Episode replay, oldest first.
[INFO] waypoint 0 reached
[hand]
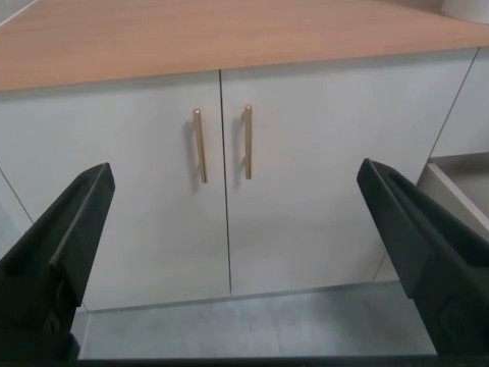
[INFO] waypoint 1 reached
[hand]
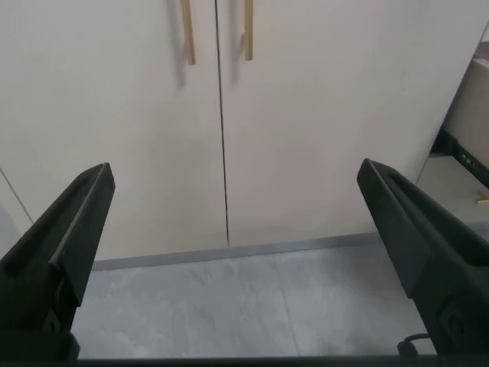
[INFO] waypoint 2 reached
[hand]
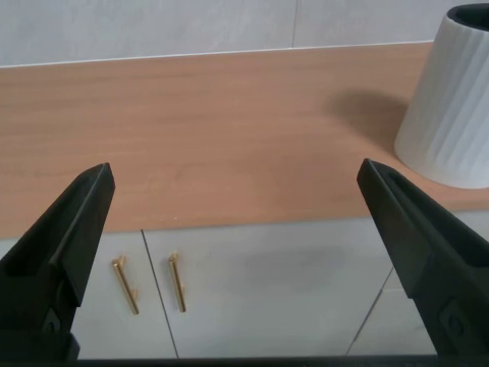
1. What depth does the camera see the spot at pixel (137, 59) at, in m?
0.857
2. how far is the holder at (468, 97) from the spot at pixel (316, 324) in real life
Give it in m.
0.517
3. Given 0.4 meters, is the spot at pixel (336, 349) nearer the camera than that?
No.
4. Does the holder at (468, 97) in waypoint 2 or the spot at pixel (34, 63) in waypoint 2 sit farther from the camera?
spot at pixel (34, 63) in waypoint 2
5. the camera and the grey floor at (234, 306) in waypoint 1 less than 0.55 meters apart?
No.
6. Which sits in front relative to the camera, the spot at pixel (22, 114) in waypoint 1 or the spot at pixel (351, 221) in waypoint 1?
spot at pixel (22, 114) in waypoint 1
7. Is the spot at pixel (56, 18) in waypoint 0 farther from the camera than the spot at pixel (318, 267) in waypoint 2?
Yes.
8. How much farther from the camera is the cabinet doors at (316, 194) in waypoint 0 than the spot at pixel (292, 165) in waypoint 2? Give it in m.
0.202
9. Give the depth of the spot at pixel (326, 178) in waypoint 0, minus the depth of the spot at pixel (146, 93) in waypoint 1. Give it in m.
0.171
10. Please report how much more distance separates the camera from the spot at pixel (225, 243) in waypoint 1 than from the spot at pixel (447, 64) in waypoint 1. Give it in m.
0.235
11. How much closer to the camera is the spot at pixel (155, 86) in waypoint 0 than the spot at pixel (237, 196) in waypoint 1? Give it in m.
0.206
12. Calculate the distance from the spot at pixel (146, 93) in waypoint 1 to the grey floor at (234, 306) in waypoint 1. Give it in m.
0.565
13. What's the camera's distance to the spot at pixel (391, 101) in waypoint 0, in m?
0.575
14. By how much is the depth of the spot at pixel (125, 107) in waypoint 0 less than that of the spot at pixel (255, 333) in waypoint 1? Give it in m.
0.274
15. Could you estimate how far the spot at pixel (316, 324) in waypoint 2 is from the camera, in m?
0.717
